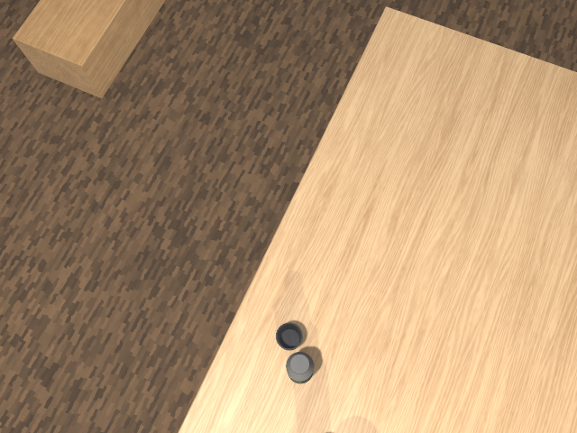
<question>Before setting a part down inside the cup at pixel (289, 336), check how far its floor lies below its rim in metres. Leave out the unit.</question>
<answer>0.038</answer>
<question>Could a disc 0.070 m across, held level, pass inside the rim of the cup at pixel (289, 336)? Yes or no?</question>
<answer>No.</answer>
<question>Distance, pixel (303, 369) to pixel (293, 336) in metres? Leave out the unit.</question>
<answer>0.130</answer>
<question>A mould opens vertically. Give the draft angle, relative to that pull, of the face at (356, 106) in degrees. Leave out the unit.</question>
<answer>90</answer>
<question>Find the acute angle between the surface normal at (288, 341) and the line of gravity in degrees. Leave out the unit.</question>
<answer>0</answer>
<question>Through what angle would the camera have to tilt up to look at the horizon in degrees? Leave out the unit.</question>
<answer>70</answer>
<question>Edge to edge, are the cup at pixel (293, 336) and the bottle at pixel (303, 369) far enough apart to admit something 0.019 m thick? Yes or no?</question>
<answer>No.</answer>
